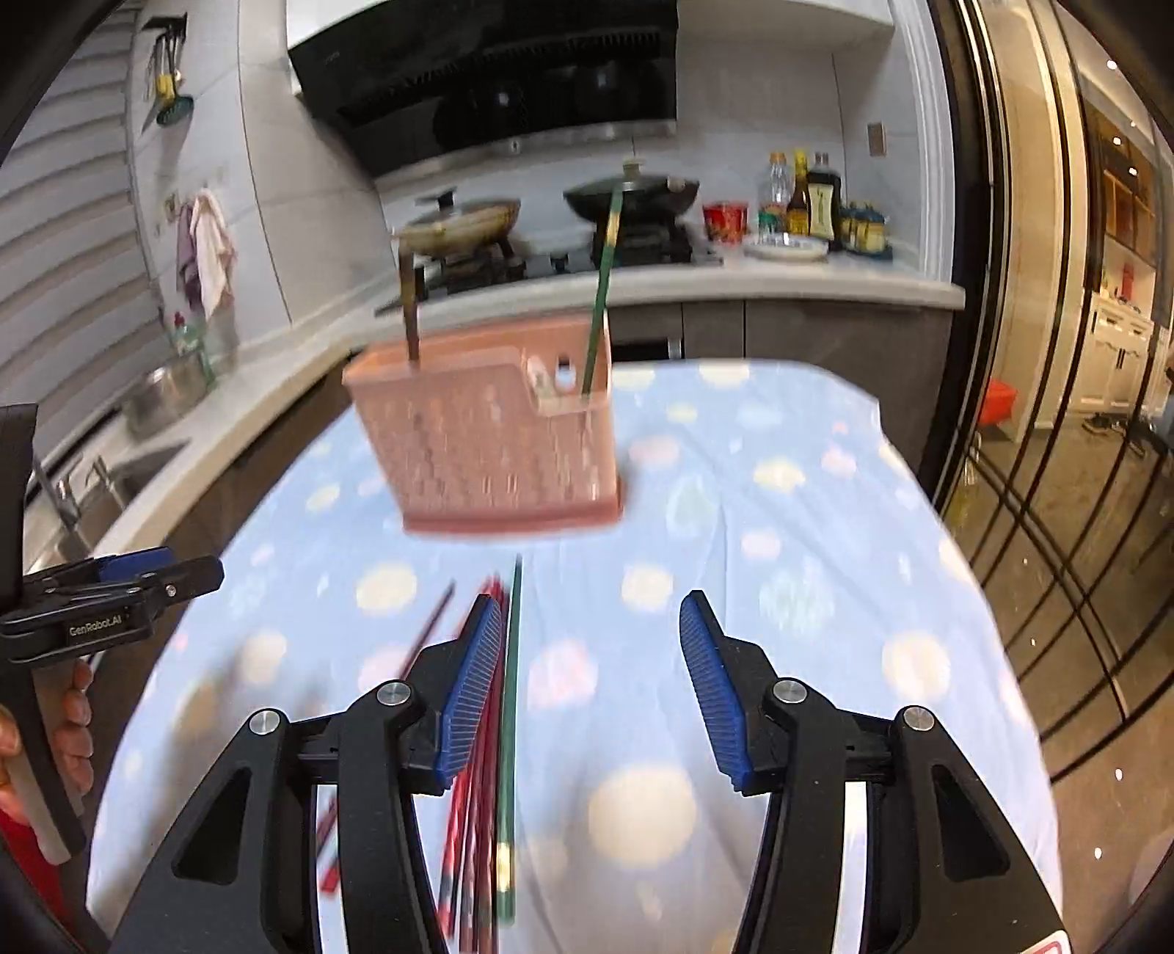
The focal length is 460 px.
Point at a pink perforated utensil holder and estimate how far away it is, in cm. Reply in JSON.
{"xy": [470, 452], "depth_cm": 30.6}
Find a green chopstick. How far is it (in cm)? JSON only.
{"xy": [507, 879], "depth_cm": 15.2}
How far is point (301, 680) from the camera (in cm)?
25.1
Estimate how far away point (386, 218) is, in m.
1.134
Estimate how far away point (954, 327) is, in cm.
70.9
